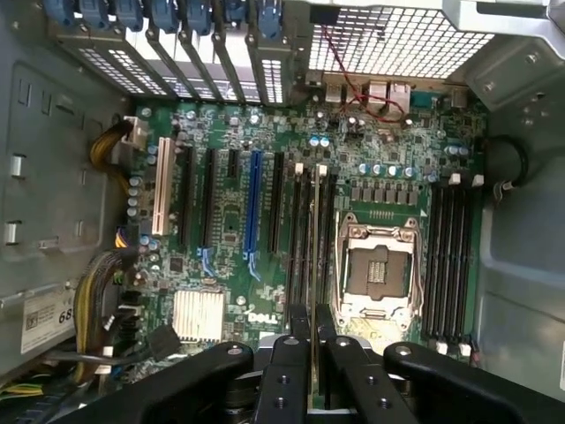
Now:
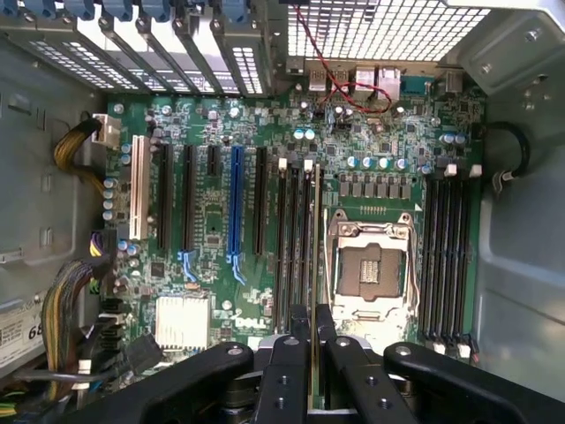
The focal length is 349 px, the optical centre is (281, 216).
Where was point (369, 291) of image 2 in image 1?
[376, 290]
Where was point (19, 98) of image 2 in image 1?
[65, 99]
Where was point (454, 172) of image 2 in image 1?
[458, 181]
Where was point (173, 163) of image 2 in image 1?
[195, 165]
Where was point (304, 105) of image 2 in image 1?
[320, 115]
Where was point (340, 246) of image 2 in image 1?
[350, 247]
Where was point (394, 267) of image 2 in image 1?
[400, 268]
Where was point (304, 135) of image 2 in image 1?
[319, 142]
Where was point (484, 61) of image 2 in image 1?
[487, 80]
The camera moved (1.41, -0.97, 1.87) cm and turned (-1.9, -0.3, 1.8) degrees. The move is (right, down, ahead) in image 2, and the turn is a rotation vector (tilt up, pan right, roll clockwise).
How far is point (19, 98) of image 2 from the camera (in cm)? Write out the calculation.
Match in image 1: (65, 99)
Lens distortion: small
Corrected for the turn = (65, 99) rotated by (1.9, 0.3, -1.8) degrees = (61, 93)
Shift in x = 61 - 19 = 42 px
Pixels from centre = 61 - 281 = -220 px
Depth = (focal length * move right - pixels from centre * move ahead) / shift = (349 * 1.41 - (-220) * 1.87) / 42 = (492.09 - (-411.4)) / 42 = 903.49 / 42 = 21.5 cm
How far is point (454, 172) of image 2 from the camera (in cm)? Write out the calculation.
Match in image 1: (458, 181)
Lens distortion: small
Corrected for the turn = (458, 181) rotated by (1.9, 0.3, -1.8) degrees = (460, 164)
Shift in y = 164 - 172 = -8 px, too small to triangulate
Estimated depth: about 27.3 cm
